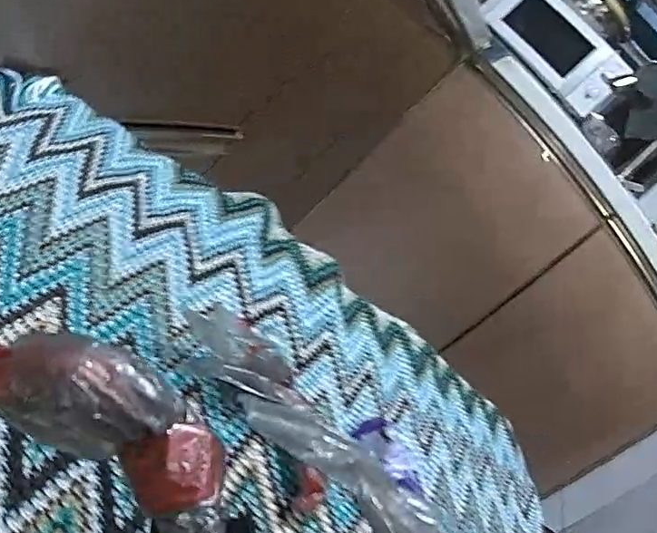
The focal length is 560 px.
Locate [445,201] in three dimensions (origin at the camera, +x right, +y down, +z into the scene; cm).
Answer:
(26.2, -15.0, 122.8)

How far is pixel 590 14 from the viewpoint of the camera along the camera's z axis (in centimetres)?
151.9

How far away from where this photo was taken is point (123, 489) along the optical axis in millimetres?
196

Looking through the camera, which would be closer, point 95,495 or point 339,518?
point 95,495

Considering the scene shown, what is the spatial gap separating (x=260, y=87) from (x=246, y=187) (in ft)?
0.880

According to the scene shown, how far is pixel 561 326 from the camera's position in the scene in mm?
1168

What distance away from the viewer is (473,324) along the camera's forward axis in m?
1.244

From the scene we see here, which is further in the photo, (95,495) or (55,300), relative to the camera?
(55,300)

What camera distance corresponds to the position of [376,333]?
46.3 cm

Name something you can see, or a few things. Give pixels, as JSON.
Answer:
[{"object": "clear-and-red plastic wrapper", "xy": [191, 477]}]

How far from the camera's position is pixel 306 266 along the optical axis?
17.25 inches

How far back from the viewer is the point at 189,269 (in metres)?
0.331

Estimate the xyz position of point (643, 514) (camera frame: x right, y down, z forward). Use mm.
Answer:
(698, 459, 960)

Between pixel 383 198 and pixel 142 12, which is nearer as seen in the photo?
pixel 142 12

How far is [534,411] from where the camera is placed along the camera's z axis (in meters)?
1.215

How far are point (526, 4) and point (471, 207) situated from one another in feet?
2.770

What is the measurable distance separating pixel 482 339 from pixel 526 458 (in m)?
0.310

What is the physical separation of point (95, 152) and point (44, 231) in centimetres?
9.9
